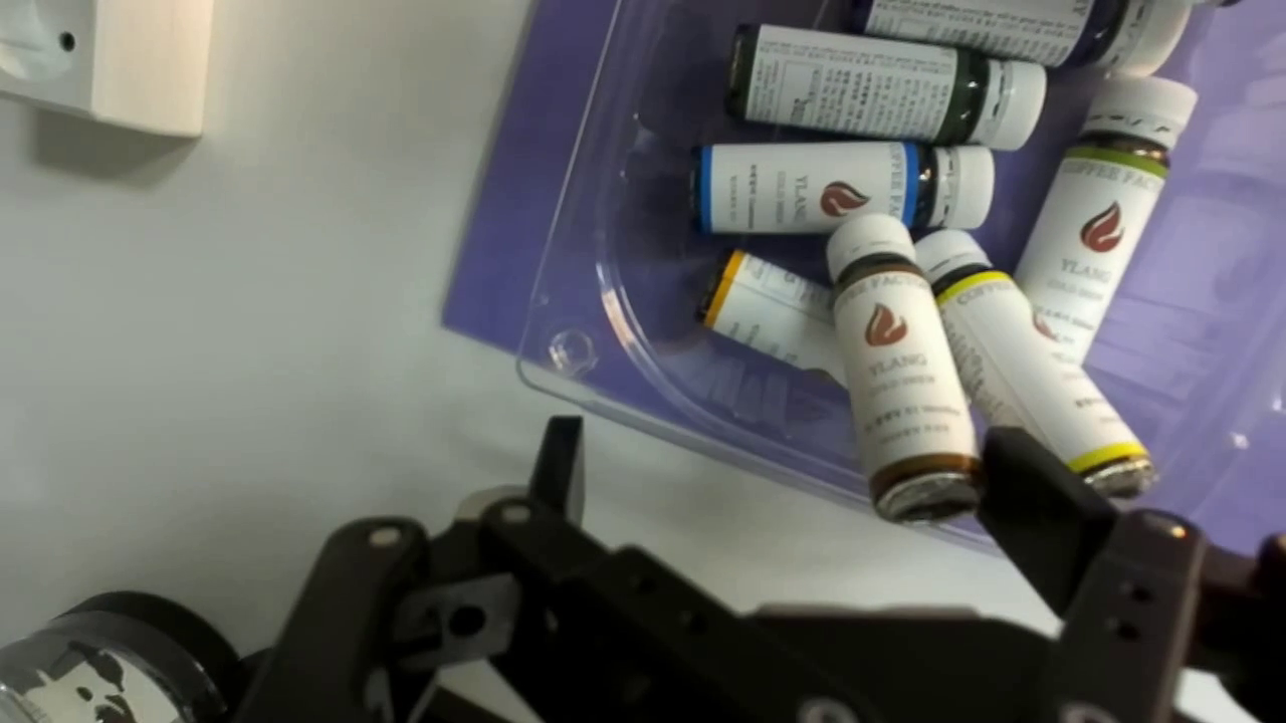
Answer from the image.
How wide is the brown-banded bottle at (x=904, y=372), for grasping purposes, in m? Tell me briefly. The estimated width of the brown-banded bottle at (x=904, y=372) is 0.024 meters.
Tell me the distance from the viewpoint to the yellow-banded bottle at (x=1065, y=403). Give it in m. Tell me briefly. Seen from the camera, the yellow-banded bottle at (x=1065, y=403) lies at a depth of 0.161 meters.
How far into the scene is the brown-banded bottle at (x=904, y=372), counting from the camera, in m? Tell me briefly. Relative to the camera, the brown-banded bottle at (x=904, y=372) sits at a depth of 0.164 meters.
